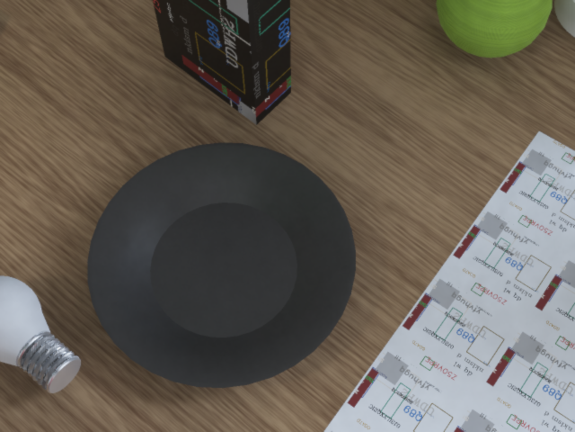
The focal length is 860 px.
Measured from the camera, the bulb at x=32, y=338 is 19.0 inches away.
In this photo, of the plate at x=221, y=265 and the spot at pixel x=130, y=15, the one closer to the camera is the plate at x=221, y=265.
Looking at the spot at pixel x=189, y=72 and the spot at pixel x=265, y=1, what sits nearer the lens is the spot at pixel x=265, y=1.
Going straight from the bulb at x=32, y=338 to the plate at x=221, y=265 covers 4.8 inches.
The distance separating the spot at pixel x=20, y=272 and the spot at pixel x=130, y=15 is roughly 8.4 inches.
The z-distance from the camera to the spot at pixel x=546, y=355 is 20.2 inches.
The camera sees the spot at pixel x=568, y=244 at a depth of 21.6 inches.
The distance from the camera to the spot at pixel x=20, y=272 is 21.4 inches.
